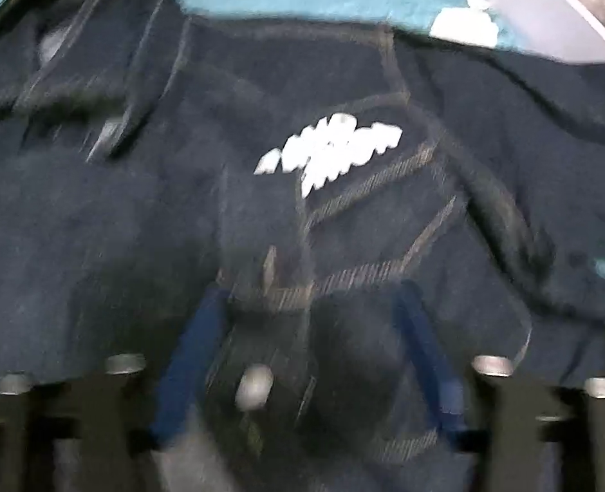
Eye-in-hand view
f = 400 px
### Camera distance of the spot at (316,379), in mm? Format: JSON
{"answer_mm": 170}

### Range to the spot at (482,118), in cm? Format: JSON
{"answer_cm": 24.3}

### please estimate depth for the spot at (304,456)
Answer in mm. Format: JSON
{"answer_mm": 163}

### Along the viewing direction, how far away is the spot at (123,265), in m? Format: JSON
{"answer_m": 0.181}

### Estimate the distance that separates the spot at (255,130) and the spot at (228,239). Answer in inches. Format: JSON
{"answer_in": 2.7}

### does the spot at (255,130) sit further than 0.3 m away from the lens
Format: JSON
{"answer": false}

